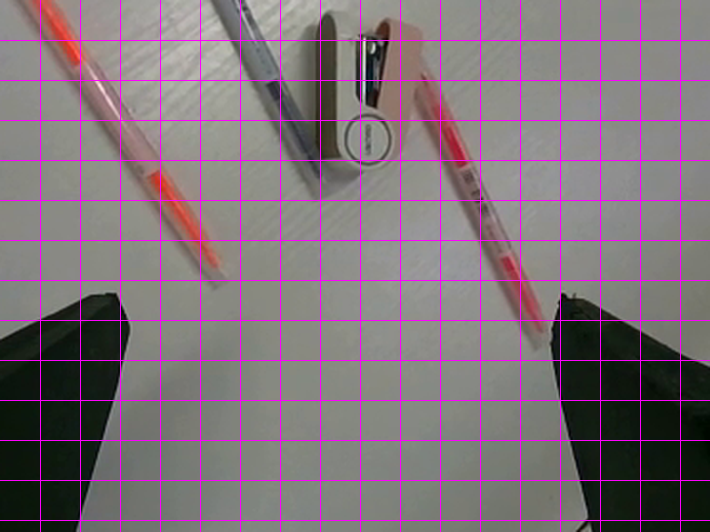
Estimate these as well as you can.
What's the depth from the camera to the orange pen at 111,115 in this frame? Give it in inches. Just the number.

11.2

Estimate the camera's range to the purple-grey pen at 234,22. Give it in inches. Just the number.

11.8

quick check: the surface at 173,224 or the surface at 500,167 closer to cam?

surface at 173,224

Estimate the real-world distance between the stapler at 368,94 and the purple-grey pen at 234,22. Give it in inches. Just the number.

2.4

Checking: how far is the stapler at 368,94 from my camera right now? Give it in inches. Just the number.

12.0

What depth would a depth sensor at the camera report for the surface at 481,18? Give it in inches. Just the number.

13.5

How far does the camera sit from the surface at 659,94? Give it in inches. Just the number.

15.2

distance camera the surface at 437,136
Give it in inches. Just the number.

13.4

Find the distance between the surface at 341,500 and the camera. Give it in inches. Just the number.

13.5

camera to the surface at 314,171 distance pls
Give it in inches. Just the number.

12.6

